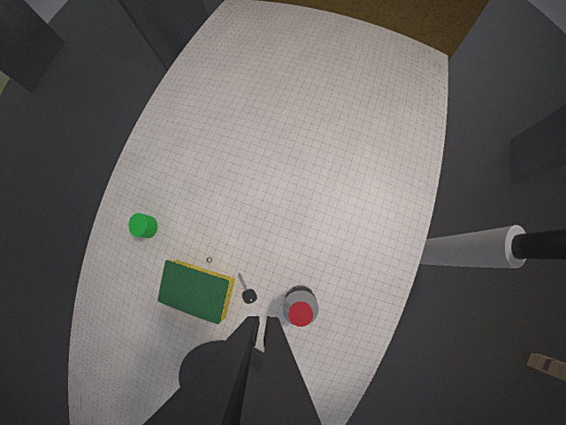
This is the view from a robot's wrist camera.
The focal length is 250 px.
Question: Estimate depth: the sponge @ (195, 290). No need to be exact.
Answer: about 35 centimeters

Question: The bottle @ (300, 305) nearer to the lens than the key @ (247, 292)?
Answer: yes

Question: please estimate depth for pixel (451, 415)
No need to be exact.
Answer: about 79 centimeters

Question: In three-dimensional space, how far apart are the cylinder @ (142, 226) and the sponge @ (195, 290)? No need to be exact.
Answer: about 15 centimeters

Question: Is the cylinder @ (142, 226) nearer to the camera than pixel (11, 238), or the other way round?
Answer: the cylinder @ (142, 226)

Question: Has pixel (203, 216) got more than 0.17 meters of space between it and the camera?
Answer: yes

